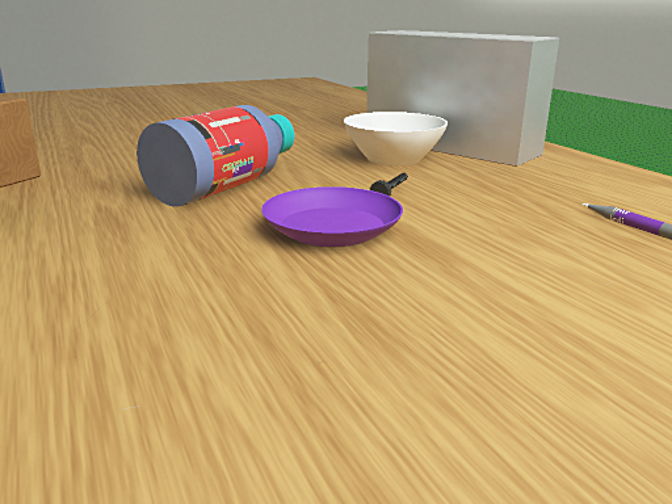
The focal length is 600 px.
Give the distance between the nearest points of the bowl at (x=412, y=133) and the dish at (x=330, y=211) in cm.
9.3
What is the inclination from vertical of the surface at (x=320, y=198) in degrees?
45
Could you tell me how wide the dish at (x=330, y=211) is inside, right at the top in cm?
8.0
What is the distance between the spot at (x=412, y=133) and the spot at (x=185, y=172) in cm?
17.9
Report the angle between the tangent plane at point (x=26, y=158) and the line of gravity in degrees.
0
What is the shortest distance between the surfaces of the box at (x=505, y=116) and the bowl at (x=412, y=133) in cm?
0.5
